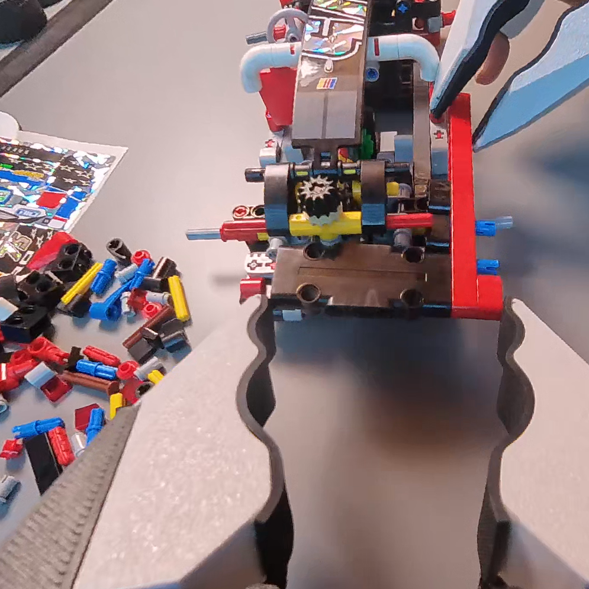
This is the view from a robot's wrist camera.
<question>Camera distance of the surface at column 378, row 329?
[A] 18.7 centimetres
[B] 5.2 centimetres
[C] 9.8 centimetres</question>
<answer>A</answer>
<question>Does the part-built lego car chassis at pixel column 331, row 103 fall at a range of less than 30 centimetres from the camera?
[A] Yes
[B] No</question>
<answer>A</answer>
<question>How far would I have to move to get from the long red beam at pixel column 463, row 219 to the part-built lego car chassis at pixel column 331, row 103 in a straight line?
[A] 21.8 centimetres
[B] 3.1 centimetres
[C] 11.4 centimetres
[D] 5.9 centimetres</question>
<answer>D</answer>
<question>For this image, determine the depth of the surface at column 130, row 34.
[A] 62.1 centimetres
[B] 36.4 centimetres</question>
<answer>B</answer>
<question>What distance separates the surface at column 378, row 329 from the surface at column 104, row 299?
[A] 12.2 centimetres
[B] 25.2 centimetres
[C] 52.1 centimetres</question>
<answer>A</answer>
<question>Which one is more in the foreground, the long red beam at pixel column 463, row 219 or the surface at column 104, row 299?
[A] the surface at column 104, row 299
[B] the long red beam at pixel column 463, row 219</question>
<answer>B</answer>
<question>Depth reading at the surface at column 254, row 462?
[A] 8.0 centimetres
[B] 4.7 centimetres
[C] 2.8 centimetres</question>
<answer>A</answer>
